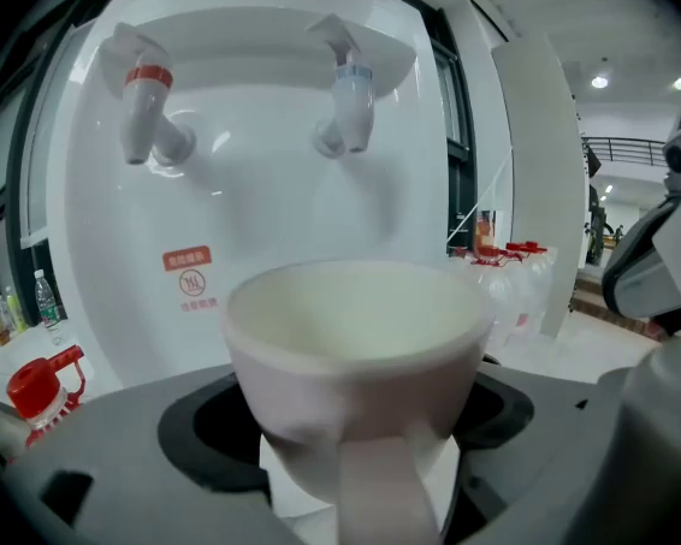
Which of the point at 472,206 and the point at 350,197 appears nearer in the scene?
the point at 350,197

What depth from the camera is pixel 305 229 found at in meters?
0.121

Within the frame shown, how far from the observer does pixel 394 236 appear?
5.64 inches

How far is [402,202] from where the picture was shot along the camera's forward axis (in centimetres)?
13.7

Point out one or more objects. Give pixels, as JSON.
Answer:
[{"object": "blue tap", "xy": [348, 99]}, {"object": "white water dispenser", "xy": [259, 206]}, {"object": "cup", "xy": [350, 349]}, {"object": "red tap", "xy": [146, 107]}]

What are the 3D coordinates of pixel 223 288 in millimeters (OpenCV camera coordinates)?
(-76, 10, 108)

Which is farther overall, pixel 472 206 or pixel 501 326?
pixel 472 206

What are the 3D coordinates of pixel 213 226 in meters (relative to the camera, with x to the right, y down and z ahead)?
(-0.078, -0.028, 0.099)

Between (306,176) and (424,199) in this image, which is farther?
(424,199)

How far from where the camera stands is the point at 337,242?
13.1cm

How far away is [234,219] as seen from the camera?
0.103 metres

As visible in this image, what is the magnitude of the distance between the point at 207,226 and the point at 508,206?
1.252 m

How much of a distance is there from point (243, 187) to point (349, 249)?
0.274ft

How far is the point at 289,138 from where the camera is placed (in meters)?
0.102

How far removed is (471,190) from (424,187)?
1.207m

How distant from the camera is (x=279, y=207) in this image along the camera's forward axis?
0.367 feet

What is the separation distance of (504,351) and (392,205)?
0.662 meters

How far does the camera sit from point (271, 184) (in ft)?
0.352
